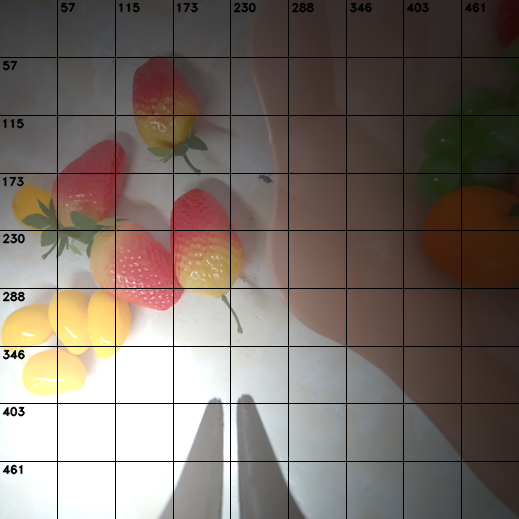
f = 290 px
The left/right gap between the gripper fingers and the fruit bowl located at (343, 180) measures 5.6 centimeters to the right.
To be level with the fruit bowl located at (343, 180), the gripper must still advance 8.4 centimeters.
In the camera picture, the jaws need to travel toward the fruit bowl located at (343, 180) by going up.
